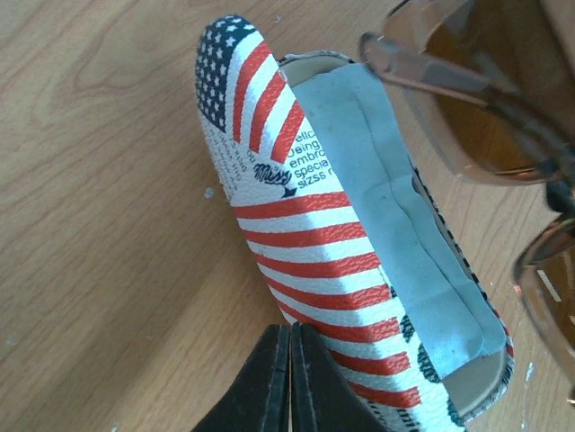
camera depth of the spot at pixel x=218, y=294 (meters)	0.133
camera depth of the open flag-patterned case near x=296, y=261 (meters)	0.089
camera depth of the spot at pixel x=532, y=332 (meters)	0.193
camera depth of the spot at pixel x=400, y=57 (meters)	0.089
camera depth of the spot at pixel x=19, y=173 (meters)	0.117
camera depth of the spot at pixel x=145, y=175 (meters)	0.134
